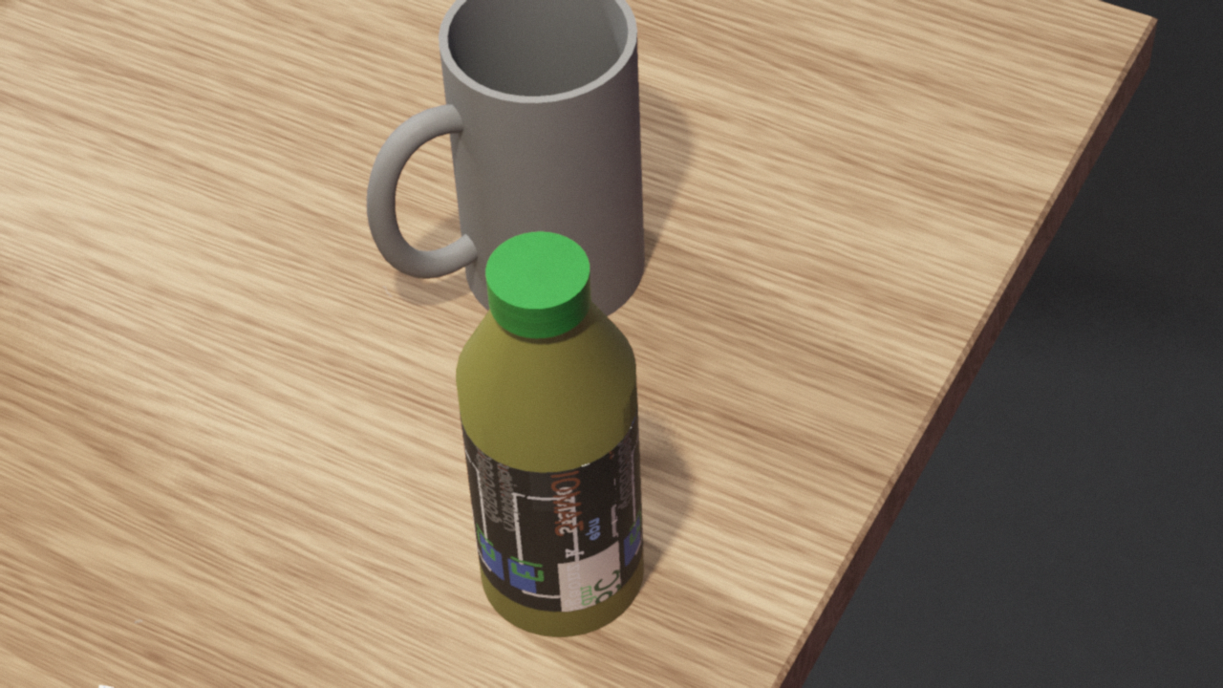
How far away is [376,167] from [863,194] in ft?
0.67

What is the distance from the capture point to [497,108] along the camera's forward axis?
2.629ft

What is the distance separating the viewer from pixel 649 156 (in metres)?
0.94

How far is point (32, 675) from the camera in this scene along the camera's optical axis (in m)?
0.79

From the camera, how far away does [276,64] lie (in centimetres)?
98.0

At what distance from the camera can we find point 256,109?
0.96 m

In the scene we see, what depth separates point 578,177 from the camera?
2.708ft

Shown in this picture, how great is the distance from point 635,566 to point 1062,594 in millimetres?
1127

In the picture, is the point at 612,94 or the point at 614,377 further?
the point at 612,94

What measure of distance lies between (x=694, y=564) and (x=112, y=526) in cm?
20.0

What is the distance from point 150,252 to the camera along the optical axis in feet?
3.00

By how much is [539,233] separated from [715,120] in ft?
0.83

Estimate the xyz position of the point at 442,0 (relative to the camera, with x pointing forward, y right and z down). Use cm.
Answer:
(100.2, -6.9, -14.2)

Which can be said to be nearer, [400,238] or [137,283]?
[400,238]

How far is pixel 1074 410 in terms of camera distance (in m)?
1.98

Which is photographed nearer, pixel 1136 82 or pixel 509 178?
pixel 509 178

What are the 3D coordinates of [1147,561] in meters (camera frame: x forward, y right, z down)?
(1.879, 0.414, 0.168)
